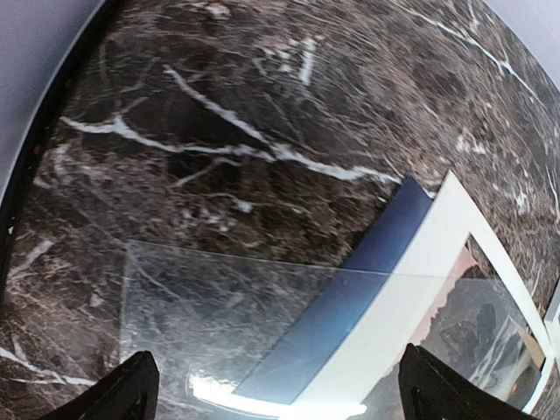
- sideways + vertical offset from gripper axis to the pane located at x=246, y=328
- left: 1.9 centimeters and down: 4.6 centimeters
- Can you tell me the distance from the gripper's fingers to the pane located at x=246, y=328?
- 8.1 centimeters
